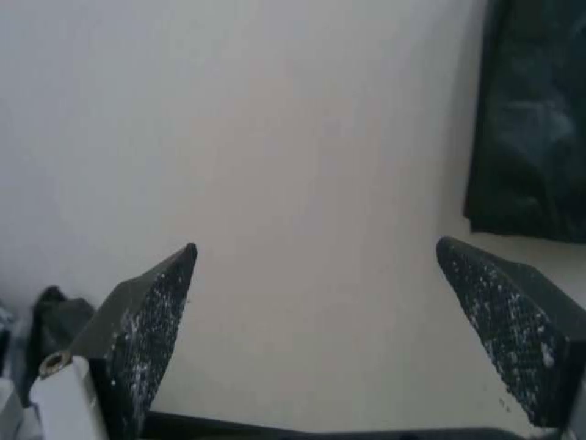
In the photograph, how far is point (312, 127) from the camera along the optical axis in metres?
0.43

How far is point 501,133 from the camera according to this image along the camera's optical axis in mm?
360

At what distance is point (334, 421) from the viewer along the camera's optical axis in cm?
58.7

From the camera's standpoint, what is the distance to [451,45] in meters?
0.38

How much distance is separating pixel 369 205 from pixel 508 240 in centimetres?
21.9

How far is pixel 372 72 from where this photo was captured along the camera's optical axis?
1.317 feet

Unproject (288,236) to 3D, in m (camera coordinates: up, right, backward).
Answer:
(-0.015, -0.006, -0.475)

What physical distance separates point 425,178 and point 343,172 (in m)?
0.12

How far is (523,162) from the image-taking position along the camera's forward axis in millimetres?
360

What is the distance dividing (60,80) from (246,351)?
44.6 centimetres

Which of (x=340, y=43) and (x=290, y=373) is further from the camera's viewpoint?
(x=290, y=373)

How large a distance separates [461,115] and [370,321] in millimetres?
277

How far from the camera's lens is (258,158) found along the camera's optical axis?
0.45m

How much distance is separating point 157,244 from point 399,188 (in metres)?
0.40

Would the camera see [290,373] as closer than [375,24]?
No

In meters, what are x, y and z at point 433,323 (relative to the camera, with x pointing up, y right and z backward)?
(-0.127, 0.240, -0.503)

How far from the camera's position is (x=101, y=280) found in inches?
21.01

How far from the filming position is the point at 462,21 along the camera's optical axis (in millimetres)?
375

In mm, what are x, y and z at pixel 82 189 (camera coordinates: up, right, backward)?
(44, -349, -489)

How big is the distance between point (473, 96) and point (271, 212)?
310 mm
